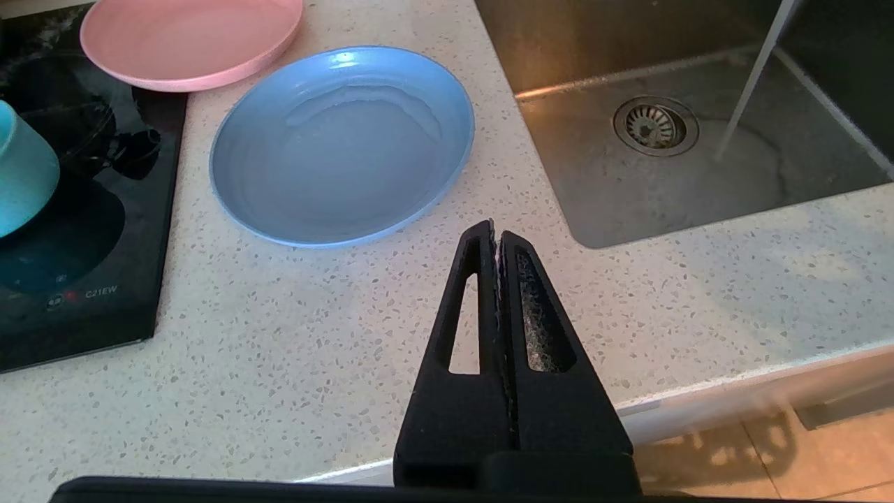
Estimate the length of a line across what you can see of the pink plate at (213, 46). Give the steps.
Actual size ≈ 18.3 cm
Edge pixels: (82, 46), (288, 46)
Size in pixels = 288 - 82 = 206 px
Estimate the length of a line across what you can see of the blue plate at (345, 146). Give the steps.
Actual size ≈ 19.8 cm
Edge pixels: (212, 178), (473, 116)
Size in pixels = √((473 - 212)² + (178 - 116)²) = 268 px
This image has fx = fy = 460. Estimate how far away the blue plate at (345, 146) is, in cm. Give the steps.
Depth = focal length × actual size / size in pixels = 460 × 19.8 / 268 = 34.0 cm
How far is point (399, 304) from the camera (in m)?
0.300
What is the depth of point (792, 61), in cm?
69.3
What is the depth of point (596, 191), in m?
0.624
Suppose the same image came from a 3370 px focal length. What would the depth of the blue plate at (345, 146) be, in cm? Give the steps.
Depth = focal length × actual size / size in pixels = 3370 × 19.8 / 268 = 249.0 cm
